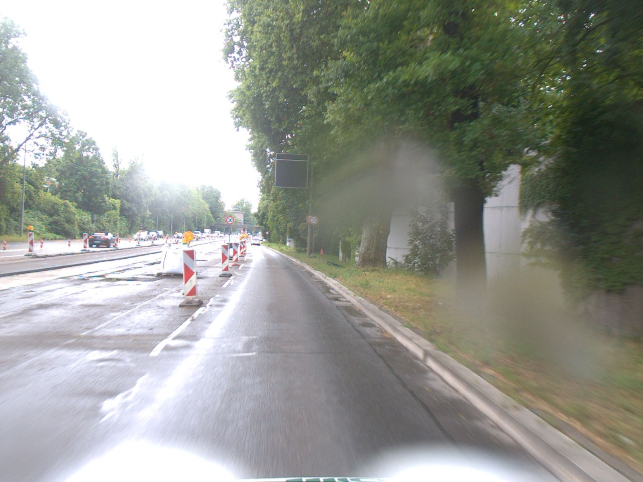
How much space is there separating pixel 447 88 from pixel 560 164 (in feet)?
12.9

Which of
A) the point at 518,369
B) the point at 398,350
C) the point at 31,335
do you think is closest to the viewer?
the point at 518,369

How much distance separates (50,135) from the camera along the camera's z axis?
58.8 metres

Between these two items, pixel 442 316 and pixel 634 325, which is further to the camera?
pixel 634 325

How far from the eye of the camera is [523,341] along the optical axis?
8272 mm

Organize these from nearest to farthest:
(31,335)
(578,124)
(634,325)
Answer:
(31,335) < (634,325) < (578,124)

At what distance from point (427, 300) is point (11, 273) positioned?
15.0 m

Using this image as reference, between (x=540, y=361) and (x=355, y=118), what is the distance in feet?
27.0

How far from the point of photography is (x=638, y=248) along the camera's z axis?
12.7 meters

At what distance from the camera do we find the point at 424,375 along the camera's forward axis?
7394 millimetres

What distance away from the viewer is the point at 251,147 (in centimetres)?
5416

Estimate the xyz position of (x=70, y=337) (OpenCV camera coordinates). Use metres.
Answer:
(-3.76, 1.38, 9.66)

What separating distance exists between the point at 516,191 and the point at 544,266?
15.7 ft

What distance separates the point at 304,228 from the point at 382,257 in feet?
96.9

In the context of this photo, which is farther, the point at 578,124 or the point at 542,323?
the point at 578,124

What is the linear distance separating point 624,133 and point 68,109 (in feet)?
180

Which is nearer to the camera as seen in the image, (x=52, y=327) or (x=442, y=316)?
(x=52, y=327)

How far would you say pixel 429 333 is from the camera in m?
9.36

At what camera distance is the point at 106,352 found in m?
8.51

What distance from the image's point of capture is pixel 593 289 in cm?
1383

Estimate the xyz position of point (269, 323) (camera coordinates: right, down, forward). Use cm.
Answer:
(-94, 142, 1171)

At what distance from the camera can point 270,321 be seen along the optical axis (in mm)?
11908

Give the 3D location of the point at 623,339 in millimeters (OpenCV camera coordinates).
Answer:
(5007, 1550, 10908)
